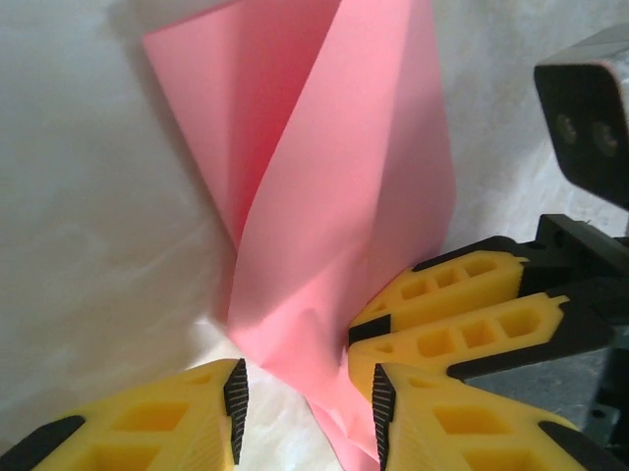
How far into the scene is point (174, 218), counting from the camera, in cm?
About 8.6 centimetres from the camera.
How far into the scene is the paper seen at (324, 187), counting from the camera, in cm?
About 11.3 centimetres from the camera.
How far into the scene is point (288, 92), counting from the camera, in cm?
About 9.6 centimetres from the camera.
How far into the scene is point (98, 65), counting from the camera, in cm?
About 6.8 centimetres from the camera.
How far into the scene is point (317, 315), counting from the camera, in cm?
About 12.3 centimetres from the camera.
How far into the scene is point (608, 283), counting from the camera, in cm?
About 10.5 centimetres from the camera.
